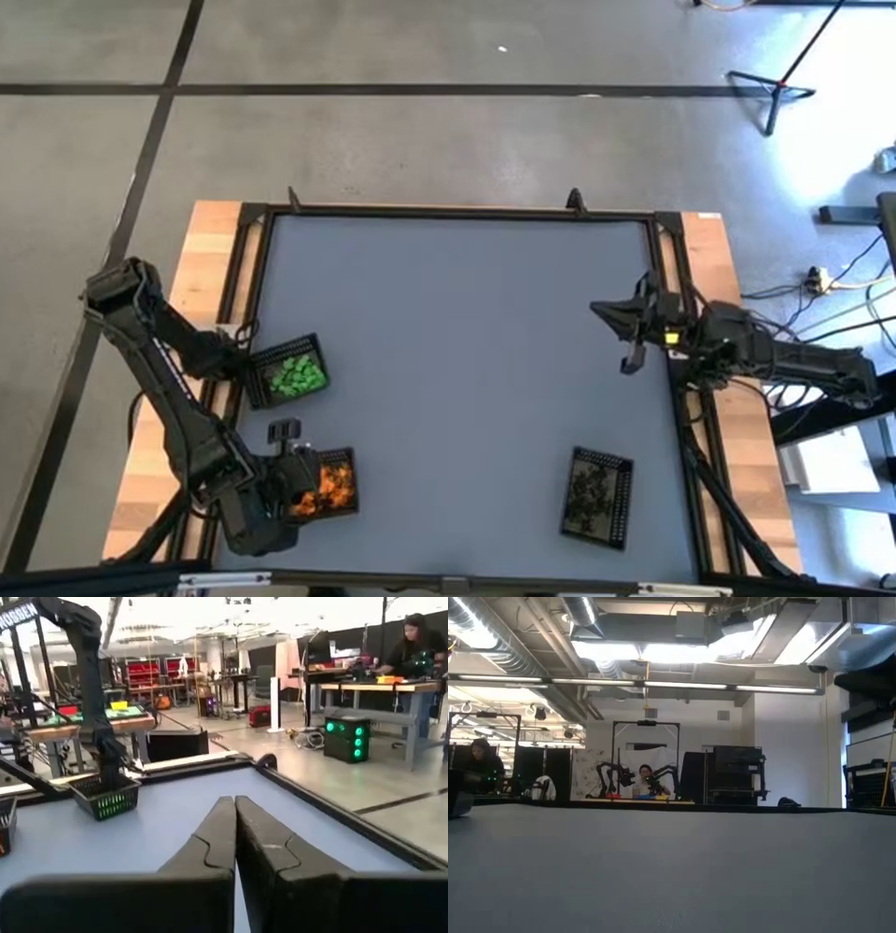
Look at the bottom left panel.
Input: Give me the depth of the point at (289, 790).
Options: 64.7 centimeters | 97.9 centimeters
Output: 64.7 centimeters
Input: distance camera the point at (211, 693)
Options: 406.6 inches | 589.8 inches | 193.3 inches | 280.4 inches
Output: 193.3 inches
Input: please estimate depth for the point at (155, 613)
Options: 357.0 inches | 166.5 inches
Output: 166.5 inches
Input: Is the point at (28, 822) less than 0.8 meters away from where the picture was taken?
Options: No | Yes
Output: Yes
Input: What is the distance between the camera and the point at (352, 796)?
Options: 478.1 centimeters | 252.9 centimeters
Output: 252.9 centimeters
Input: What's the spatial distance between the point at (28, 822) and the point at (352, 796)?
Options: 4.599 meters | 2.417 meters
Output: 2.417 meters
